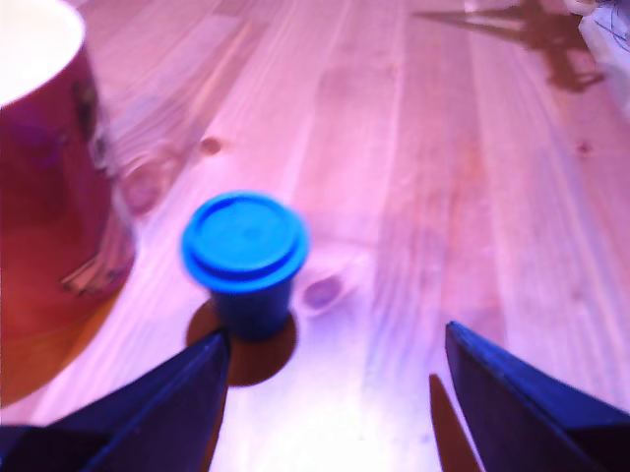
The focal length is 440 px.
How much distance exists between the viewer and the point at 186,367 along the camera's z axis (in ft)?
0.33

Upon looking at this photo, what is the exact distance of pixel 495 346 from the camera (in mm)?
109

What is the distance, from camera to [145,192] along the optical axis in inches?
7.61

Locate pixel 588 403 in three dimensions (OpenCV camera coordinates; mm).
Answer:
(49, 30, 81)

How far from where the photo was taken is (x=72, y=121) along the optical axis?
0.11 m

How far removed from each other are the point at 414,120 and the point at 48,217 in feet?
0.61

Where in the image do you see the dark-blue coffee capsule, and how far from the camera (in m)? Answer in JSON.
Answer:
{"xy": [244, 258], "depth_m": 0.117}

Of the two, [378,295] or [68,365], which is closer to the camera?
[68,365]

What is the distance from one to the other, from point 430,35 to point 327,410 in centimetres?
28.0

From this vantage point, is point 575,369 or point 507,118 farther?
point 507,118

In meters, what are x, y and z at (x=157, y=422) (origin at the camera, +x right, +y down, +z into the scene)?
(-0.031, 0.035, 0.086)

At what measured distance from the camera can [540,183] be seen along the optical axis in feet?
0.69

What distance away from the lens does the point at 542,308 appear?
163 millimetres

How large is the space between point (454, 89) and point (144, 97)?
0.585 feet

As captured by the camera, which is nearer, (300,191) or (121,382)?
(121,382)

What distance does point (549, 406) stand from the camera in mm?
80

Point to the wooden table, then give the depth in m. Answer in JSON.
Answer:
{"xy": [413, 147], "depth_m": 0.226}

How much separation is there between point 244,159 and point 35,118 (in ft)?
0.38

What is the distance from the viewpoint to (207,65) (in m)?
0.27

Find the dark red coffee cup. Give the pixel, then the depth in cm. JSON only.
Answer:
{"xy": [49, 197], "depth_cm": 11.4}
